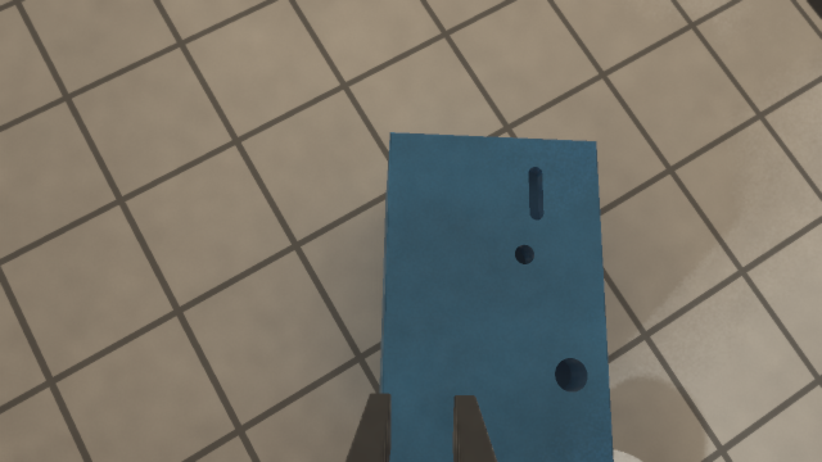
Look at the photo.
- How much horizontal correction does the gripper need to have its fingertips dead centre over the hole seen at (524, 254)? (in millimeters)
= 54
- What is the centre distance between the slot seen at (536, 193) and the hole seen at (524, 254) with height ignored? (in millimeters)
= 19
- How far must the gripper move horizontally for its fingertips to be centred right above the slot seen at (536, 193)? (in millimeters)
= 72
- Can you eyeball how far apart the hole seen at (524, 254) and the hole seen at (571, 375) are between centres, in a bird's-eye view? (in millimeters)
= 36
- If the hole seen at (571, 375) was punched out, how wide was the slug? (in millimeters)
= 9
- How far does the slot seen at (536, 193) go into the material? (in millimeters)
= 5
